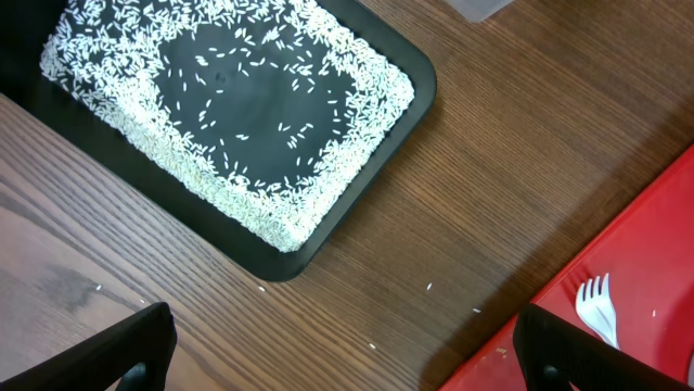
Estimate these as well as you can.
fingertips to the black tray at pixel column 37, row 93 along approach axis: 0.20 m.
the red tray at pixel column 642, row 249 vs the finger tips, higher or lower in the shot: Higher.
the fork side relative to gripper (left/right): Right.
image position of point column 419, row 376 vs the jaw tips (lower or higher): Lower.
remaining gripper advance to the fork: 0.14 m.
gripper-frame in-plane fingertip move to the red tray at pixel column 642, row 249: Right: 0.23 m; down: 0.08 m.
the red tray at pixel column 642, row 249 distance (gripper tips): 0.28 m.
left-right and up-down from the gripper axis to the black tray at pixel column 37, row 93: Left: 0.23 m; up: 0.03 m.
